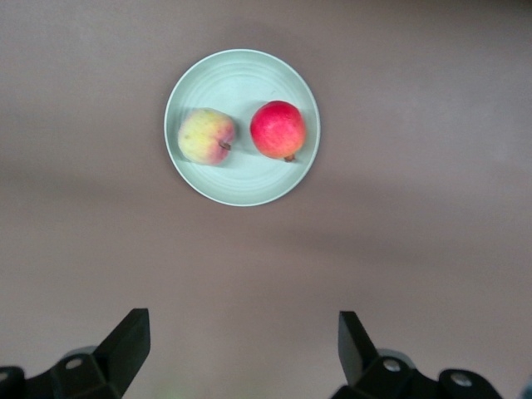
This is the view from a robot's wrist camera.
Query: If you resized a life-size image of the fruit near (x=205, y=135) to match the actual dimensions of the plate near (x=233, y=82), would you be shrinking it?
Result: No
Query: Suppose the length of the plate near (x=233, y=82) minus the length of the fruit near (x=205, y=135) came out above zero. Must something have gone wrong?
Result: No
